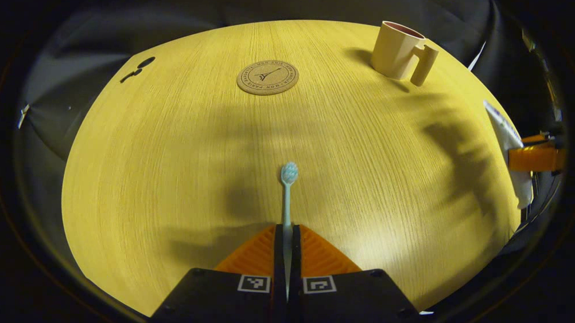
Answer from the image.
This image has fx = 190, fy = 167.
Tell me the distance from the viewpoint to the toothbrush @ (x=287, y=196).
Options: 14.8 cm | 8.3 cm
14.8 cm

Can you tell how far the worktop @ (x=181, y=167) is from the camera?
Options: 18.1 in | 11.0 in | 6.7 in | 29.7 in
6.7 in

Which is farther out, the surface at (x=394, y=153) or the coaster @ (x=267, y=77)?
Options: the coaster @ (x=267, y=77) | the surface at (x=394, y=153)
the coaster @ (x=267, y=77)

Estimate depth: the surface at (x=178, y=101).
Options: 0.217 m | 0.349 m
0.217 m

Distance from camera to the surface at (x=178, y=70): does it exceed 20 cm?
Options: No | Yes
Yes

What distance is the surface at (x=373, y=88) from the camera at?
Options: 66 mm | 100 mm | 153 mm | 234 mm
234 mm

